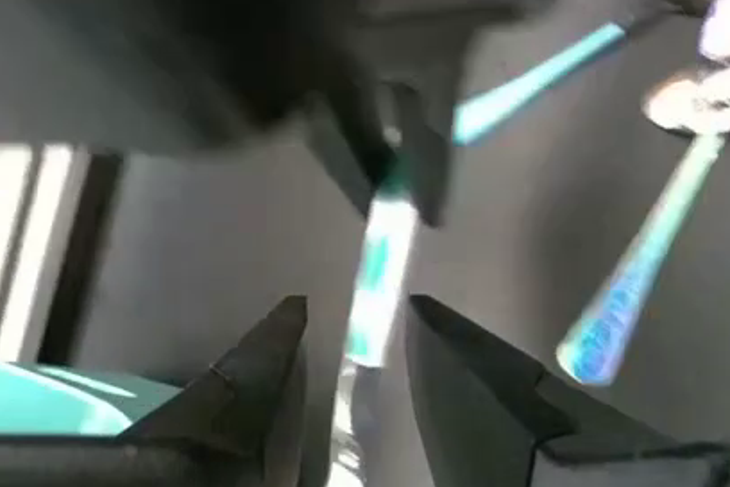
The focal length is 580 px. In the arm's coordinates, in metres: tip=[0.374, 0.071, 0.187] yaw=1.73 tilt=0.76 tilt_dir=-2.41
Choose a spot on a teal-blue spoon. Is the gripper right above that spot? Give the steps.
Teal-blue spoon: at (376, 255)
Where the gripper would land: (388, 325)
Offset right in the picture ≈ -0.002 m
Offset up in the picture ≈ 0.017 m
Picture right, in the arm's axes = (cos(yaw), sin(yaw)) = (cos(1.73), sin(1.73)) = (-0.159, 0.987)
Picture up, in the arm's axes = (-sin(yaw), cos(yaw)) = (-0.987, -0.159)
Move = offset right × picture right + offset up × picture up = -0.002 × (-0.159, 0.987) + 0.017 × (-0.987, -0.159) = (-0.016, -0.005) m
New position = tip + move = (0.374, 0.071) + (-0.016, -0.005) = (0.358, 0.066) m
Distance to move = √((-0.016)² + (-0.005)²) = 0.017 m
Lined up (within 0.02 m)? 0.017 < 0.02, so yes
